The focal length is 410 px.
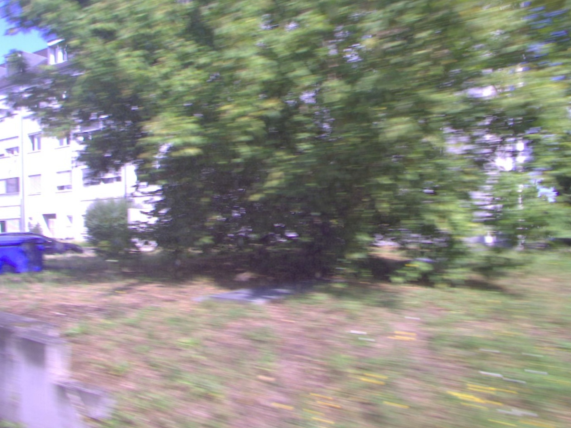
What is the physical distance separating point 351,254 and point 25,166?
3403 cm

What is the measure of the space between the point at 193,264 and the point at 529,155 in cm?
640

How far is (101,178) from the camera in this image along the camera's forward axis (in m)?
7.78

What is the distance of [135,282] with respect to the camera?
5.92 metres

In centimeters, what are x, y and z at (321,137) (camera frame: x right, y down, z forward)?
(41, -82, 466)

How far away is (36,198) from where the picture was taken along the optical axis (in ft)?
105

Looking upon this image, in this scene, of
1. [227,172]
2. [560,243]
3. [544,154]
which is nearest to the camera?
[560,243]

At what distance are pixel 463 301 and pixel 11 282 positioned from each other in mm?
6283

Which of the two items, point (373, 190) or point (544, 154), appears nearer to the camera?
point (373, 190)

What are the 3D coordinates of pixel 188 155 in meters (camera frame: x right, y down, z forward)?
(-1.11, -0.64, 4.82)

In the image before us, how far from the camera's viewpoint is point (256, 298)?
4.48m

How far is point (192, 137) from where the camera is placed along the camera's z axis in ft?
15.8

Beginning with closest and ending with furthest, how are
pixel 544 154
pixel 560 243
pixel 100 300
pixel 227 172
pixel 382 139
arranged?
pixel 382 139 → pixel 560 243 → pixel 100 300 → pixel 227 172 → pixel 544 154

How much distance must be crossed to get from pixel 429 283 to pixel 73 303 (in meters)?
4.16

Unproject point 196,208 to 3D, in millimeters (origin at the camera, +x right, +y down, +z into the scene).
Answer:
(-1248, -74, 5884)

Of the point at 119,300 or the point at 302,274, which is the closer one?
the point at 119,300

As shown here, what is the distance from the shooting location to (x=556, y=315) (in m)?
4.09

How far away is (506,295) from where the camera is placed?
5007 mm

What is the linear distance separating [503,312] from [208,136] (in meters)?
3.58

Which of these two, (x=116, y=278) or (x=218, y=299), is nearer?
(x=218, y=299)

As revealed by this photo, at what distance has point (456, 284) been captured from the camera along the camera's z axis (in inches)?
220

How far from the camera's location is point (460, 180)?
19.3ft

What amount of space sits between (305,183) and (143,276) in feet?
12.2
